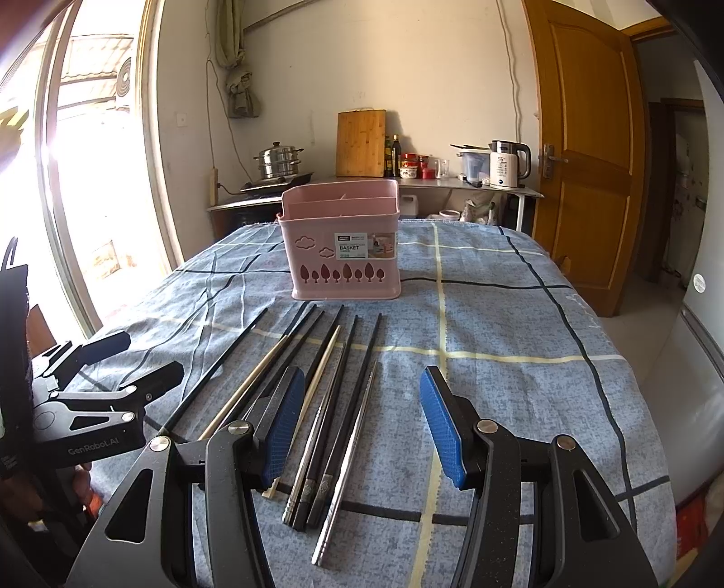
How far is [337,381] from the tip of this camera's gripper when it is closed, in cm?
11.2

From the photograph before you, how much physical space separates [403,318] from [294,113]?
5.945 feet

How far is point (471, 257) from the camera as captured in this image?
450 mm

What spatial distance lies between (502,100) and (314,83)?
1185mm

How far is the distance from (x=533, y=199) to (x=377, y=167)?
3.008 ft

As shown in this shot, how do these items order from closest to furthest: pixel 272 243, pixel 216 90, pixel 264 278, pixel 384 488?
pixel 384 488, pixel 264 278, pixel 272 243, pixel 216 90

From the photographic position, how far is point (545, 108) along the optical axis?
2.893 ft

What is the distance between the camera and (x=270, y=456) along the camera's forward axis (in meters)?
0.069

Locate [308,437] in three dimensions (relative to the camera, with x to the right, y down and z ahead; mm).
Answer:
(-39, 100, 188)

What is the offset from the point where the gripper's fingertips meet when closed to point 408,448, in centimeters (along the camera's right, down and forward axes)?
(3.3, 6.5, 4.5)

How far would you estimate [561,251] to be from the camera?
123.9cm

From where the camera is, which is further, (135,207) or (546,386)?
(135,207)

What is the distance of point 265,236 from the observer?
63.9 cm

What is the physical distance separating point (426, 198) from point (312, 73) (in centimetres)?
114.4

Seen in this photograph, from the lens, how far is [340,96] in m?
1.396

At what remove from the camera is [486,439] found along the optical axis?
0.223 ft

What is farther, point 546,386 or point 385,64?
point 385,64

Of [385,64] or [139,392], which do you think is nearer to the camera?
[139,392]

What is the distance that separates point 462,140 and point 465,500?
174.9cm

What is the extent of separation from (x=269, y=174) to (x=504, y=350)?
5.144 feet

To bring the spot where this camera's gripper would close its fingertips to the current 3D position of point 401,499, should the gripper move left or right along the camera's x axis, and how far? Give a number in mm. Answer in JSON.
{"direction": "right", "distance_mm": 25}

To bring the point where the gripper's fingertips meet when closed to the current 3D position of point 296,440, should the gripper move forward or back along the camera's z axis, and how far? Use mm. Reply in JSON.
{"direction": "forward", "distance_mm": 57}

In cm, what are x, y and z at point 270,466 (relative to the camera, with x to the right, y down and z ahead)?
(-2.6, 4.7, 6.7)

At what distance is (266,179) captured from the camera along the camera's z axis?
1409 millimetres

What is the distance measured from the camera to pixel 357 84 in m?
1.333

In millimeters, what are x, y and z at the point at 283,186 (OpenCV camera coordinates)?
(-406, -616, 1331)

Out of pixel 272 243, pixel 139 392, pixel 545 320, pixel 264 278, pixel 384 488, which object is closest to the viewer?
pixel 139 392
